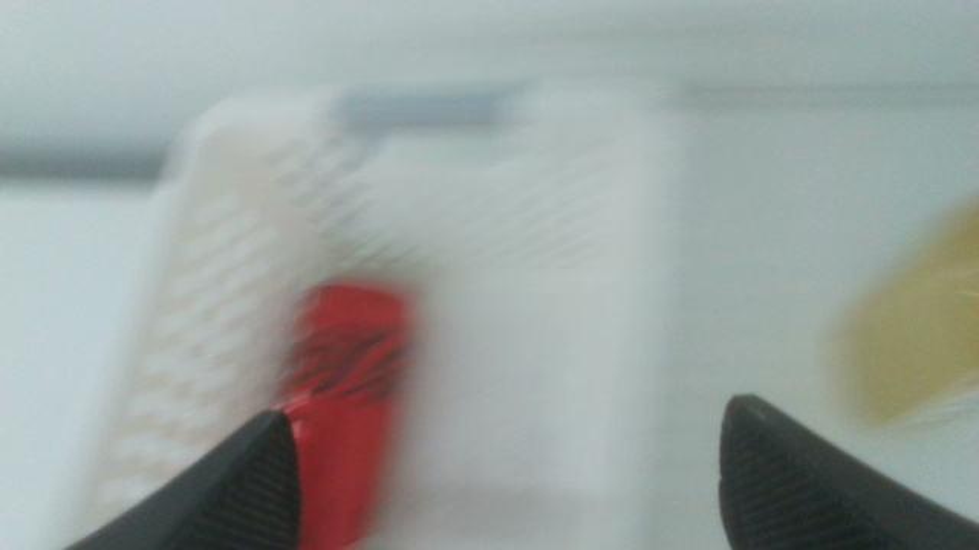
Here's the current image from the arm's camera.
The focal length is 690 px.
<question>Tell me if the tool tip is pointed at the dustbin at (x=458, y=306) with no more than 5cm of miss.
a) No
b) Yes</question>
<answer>a) No</answer>
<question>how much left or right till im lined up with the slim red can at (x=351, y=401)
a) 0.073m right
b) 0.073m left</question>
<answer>b) 0.073m left</answer>
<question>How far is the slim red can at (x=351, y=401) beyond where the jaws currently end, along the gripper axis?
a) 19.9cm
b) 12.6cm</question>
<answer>a) 19.9cm</answer>
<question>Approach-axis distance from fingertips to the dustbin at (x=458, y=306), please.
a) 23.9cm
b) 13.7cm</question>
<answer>a) 23.9cm</answer>
